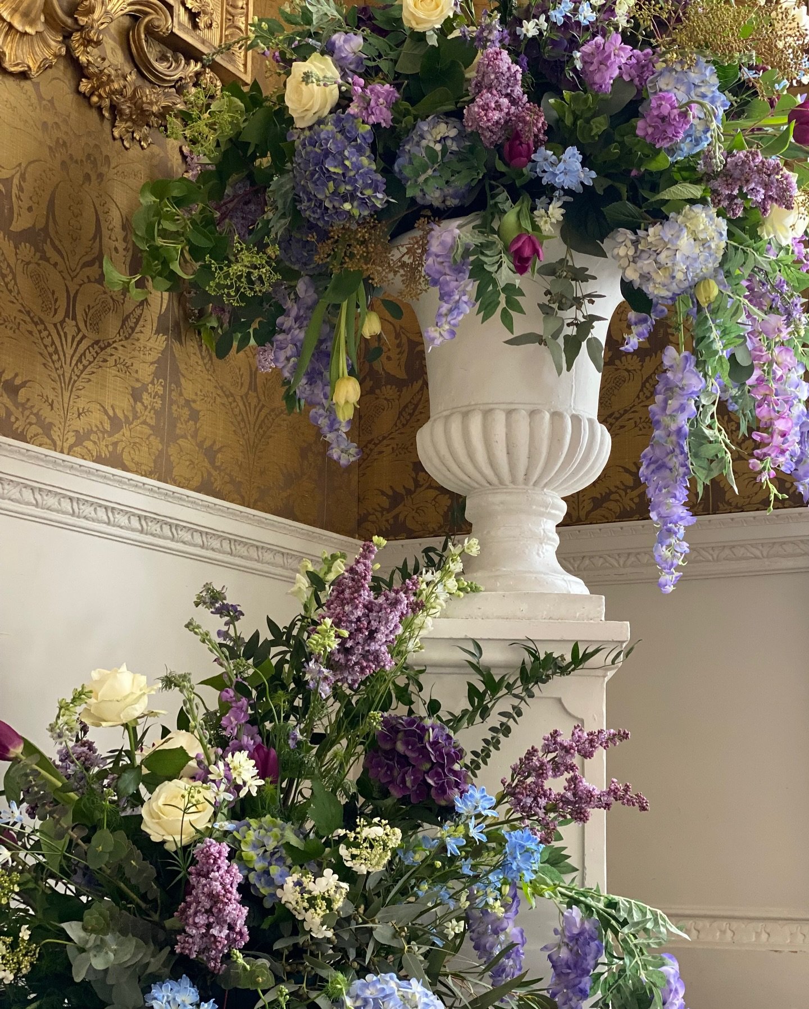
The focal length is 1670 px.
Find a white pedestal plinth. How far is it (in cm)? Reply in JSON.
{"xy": [544, 710], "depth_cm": 215.6}
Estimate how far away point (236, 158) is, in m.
2.372
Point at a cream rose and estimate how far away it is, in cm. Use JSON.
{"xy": [310, 93], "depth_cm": 213.7}
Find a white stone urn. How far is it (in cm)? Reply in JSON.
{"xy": [516, 433], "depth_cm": 222.2}
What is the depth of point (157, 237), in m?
2.455
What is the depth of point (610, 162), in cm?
215.4
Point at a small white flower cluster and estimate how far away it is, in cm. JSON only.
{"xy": [441, 589], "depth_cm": 191.2}
